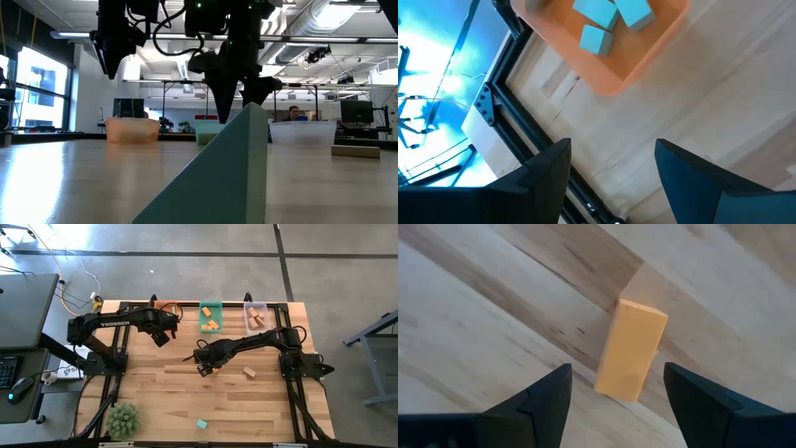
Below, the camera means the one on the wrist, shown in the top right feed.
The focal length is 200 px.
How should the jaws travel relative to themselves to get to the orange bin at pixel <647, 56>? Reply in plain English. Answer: Head 3.6 centimetres to the right, 4.2 centimetres up and 10.2 centimetres forward.
